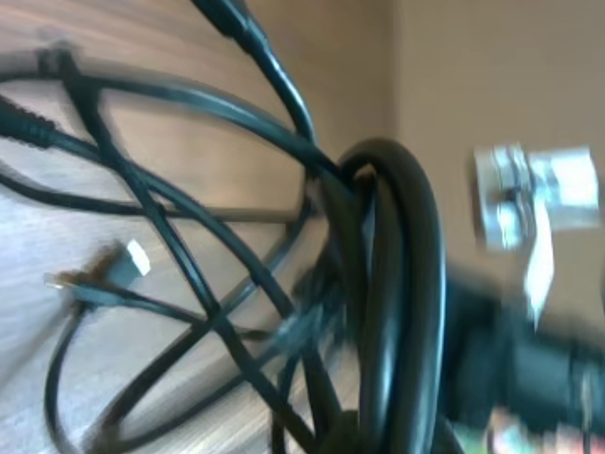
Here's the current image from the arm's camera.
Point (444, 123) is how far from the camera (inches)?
34.7 inches
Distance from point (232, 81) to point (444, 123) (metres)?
0.513 metres
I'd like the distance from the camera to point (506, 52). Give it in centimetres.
82.7 centimetres
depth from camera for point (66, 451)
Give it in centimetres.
31.6 centimetres
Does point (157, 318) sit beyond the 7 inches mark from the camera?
Yes
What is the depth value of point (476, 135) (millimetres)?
861 millimetres
